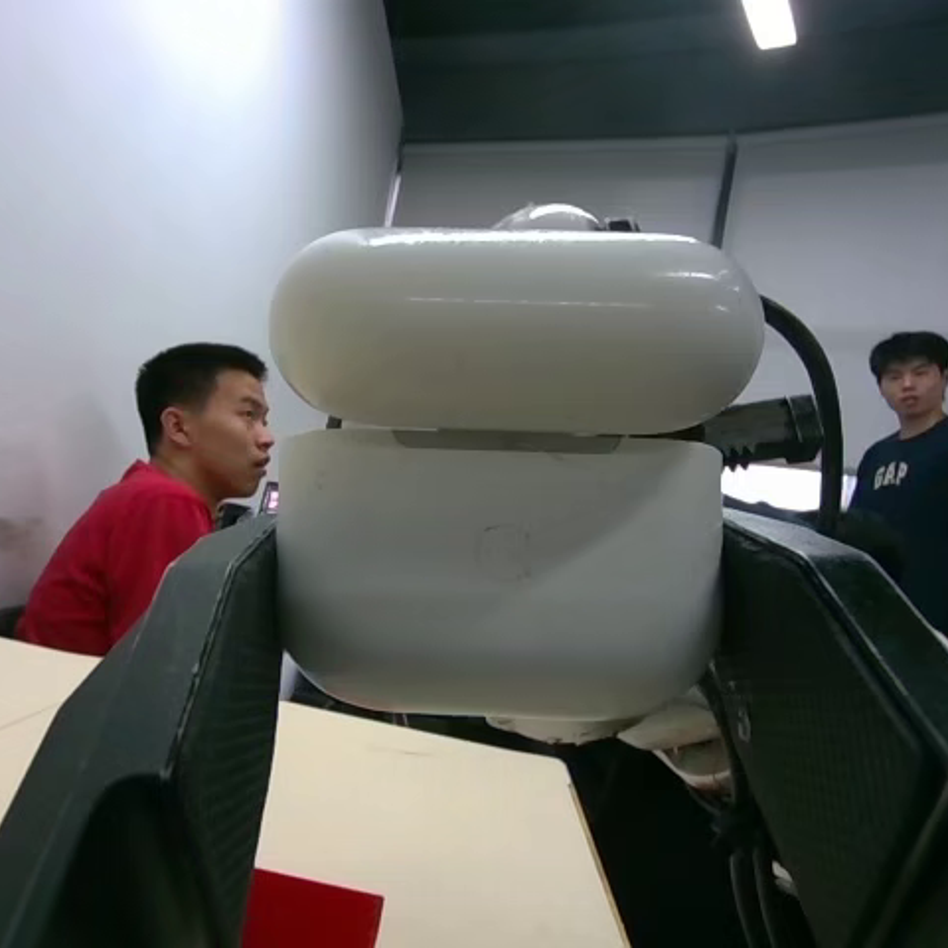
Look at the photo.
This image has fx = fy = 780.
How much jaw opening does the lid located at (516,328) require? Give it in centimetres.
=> About 2.1 centimeters.
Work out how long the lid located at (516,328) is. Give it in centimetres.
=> About 5.2 centimeters.
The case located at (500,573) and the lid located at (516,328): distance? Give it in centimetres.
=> About 2.7 centimeters.
